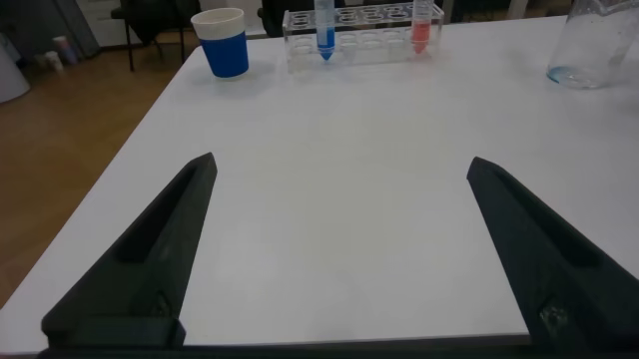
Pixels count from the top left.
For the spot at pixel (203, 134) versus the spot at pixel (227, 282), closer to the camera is the spot at pixel (227, 282).
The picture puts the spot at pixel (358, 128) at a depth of 387 millimetres.
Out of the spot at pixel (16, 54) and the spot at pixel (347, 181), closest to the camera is the spot at pixel (347, 181).
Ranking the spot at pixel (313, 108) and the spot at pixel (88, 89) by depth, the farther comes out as the spot at pixel (88, 89).
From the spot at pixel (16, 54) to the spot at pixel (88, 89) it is 1011 millimetres.
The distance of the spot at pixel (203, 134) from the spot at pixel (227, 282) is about 215 millimetres.
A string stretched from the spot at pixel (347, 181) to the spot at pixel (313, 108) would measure 149 millimetres.
